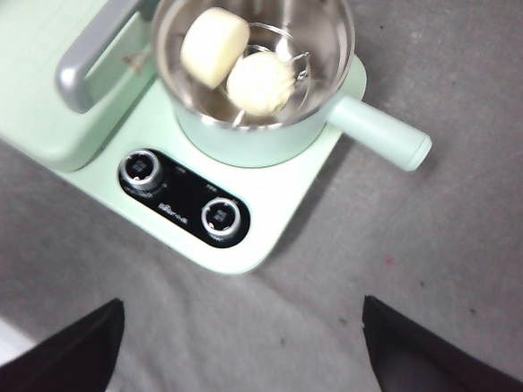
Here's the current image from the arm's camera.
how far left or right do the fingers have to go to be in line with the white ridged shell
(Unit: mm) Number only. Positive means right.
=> +14
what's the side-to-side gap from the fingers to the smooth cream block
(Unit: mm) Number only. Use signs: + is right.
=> -22
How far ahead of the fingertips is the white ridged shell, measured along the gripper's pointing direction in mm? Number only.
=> 237
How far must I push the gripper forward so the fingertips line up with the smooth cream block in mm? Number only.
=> 249
